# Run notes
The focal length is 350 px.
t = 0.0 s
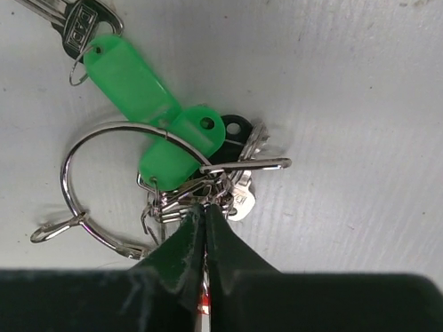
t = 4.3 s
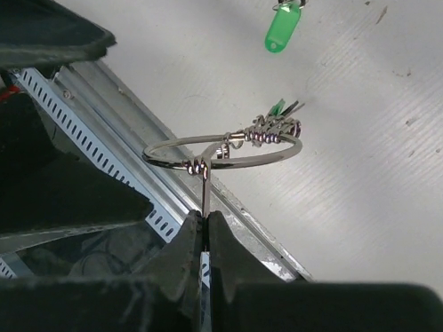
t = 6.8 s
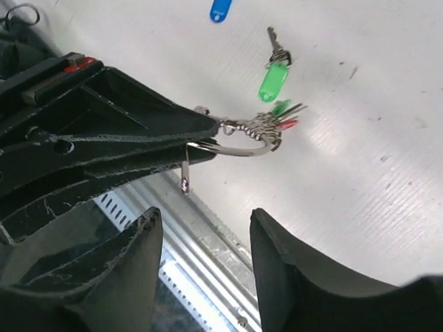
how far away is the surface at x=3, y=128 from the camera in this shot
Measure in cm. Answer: 15.6
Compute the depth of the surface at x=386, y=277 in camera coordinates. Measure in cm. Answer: 37.7
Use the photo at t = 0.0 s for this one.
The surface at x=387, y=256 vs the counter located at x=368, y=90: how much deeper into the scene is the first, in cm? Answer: 4.6
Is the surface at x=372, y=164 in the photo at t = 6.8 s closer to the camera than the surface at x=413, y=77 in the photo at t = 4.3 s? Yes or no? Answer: no
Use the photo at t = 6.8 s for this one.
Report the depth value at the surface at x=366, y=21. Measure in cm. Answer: 37.2
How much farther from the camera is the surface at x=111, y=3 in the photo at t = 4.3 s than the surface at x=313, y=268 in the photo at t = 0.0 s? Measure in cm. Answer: 21.2
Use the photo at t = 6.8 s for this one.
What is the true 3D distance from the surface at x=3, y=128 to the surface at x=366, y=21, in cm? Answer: 36.1
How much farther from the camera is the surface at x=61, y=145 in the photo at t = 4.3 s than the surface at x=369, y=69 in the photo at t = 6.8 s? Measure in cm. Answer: 12.9
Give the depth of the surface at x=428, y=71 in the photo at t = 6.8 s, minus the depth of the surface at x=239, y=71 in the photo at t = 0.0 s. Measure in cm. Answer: 21.8
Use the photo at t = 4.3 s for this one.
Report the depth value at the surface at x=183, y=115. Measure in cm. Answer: 40.8
